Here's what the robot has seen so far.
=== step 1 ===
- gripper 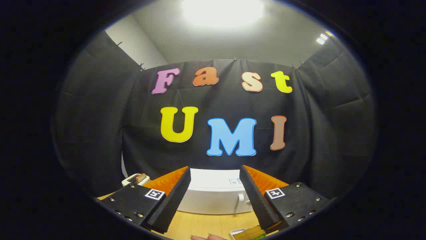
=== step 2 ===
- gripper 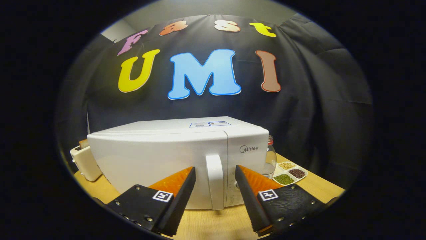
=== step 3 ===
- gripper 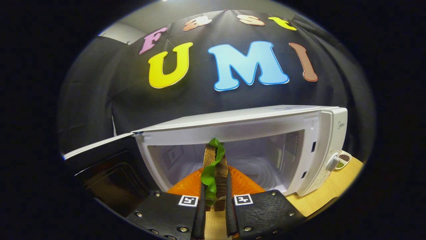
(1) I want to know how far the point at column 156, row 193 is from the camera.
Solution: 6.1cm
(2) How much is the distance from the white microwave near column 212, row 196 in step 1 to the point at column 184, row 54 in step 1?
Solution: 257.8cm
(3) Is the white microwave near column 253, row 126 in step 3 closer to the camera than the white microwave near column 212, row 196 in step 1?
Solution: yes
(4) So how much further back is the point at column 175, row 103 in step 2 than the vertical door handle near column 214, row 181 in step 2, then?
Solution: 34.5cm
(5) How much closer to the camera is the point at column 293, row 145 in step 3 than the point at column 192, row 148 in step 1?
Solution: 57.9cm
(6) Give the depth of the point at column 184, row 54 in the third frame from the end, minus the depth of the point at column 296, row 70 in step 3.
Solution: 143.5cm
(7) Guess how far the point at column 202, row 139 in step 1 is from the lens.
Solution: 74.3cm
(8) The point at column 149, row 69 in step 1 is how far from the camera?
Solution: 95.1cm
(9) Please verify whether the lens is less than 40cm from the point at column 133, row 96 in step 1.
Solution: no
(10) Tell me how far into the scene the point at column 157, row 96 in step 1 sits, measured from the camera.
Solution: 85.6cm
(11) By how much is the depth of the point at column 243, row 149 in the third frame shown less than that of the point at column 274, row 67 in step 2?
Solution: 8.0cm
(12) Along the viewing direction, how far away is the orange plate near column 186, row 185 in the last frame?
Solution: 8.9cm
